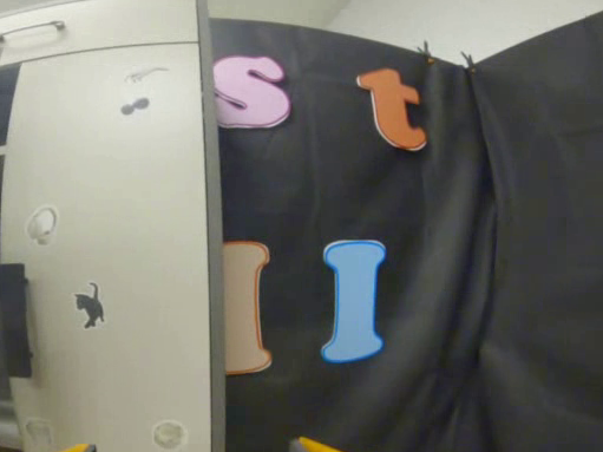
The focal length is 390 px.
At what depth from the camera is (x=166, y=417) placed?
395mm

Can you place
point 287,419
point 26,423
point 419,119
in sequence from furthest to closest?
1. point 419,119
2. point 287,419
3. point 26,423

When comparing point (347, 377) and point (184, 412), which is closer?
point (184, 412)

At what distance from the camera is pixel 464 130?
3.359 feet

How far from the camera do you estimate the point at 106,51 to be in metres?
0.46

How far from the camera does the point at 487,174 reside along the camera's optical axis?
1.02 m

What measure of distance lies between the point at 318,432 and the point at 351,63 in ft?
3.63

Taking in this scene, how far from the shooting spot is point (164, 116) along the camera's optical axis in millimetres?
454

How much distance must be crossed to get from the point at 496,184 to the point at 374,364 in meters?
0.67

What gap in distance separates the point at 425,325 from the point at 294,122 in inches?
25.43

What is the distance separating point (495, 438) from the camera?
830 mm

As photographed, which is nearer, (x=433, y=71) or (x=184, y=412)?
(x=184, y=412)

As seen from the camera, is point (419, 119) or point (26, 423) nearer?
point (26, 423)

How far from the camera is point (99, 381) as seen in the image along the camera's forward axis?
378mm

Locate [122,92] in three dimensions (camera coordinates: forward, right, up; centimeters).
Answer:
(44.4, -22.3, 21.6)

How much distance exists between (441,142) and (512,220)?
1.001 feet

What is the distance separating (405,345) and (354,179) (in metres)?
0.48

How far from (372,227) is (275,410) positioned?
552mm

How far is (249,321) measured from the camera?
0.81 m

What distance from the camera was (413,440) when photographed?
907 millimetres

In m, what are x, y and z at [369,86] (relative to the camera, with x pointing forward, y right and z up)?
(0.965, 0.207, 0.429)

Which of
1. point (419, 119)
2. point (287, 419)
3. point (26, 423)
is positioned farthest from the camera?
point (419, 119)

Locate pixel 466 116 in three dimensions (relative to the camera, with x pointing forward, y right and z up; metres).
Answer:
(1.036, 0.518, 0.386)
